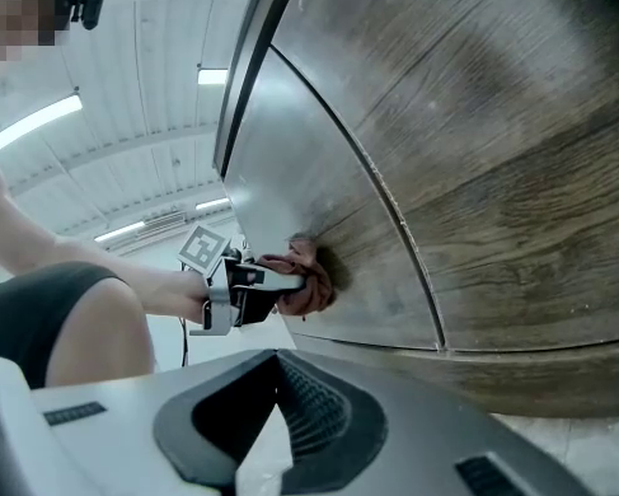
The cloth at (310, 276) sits 280 millimeters from the camera.
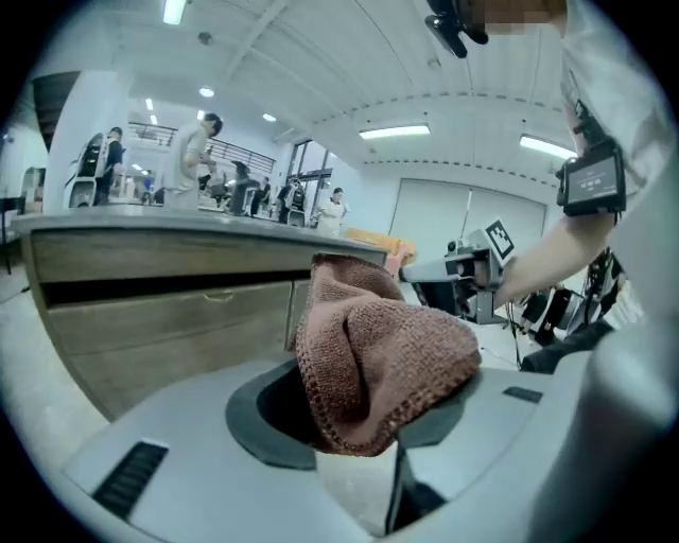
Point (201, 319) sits 178 millimeters from the camera.
